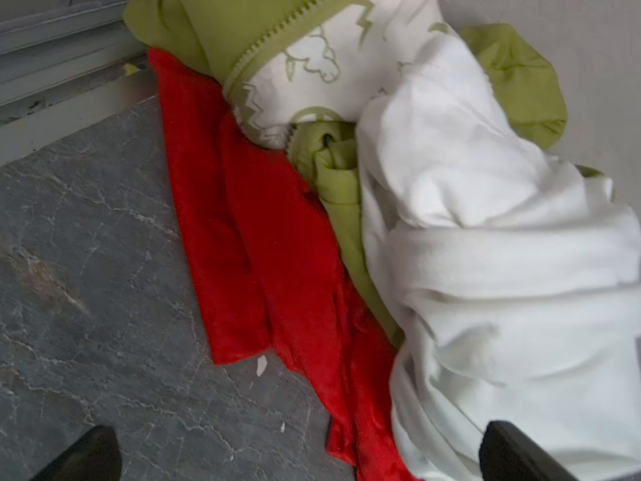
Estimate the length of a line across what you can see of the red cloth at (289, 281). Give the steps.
True span ≈ 7.6 cm
Edges: (204, 324), (339, 257)
Span in the image = sqrt((339 - 204)^2 + (324 - 257)^2) = 151 px
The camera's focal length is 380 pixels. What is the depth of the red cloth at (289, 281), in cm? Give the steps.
Distance from the camera = focal length * true span / span in the image = 380 * 7.6 / 151 = 19.1 cm
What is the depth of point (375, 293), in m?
0.192
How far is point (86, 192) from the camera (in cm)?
18.6
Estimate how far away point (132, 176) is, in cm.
20.1
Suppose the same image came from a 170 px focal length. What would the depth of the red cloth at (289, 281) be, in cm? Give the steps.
Distance from the camera = focal length * true span / span in the image = 170 * 7.6 / 151 = 8.6 cm
